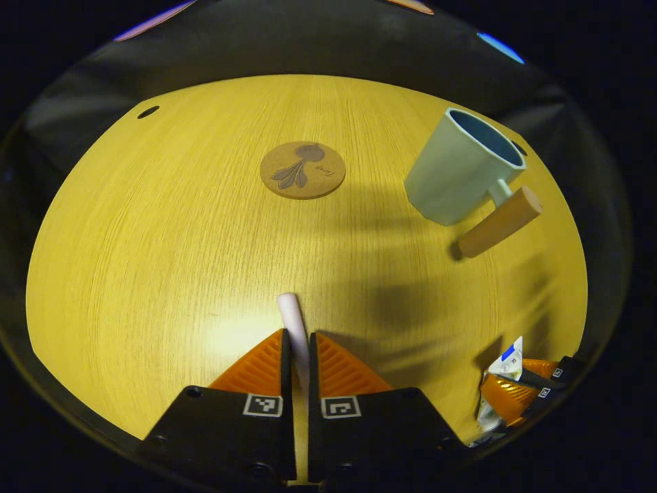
Q: How far away does the spot at (146, 230) sit from the point where this was shot?
A: 16.2cm
Q: I'd like the distance from the camera to the spot at (259, 325).
A: 14.6cm
Q: Using depth, how far is the spot at (306, 263) from the spot at (146, 230)?
A: 16.6cm
Q: When you look at this photo, can you tell me which of the two, the spot at (262, 393) or the spot at (306, 263), is positioned farther away from the camera that took it?
A: the spot at (306, 263)
Q: I want to know how far the spot at (224, 243) is from the camera.
A: 16.9cm
